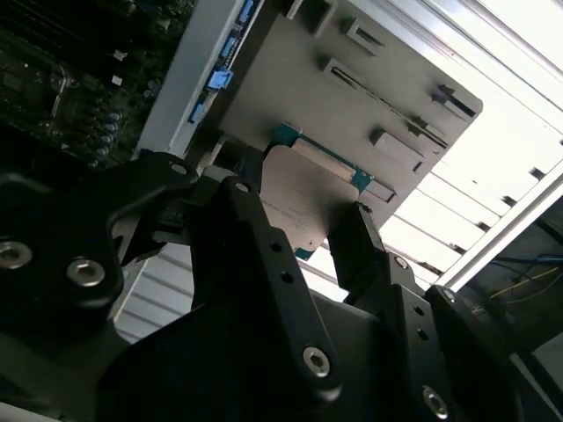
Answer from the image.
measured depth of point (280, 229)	93 mm.
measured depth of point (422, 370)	73 mm.
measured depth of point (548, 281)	1482 mm.
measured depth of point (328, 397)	56 mm.
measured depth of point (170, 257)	435 mm.
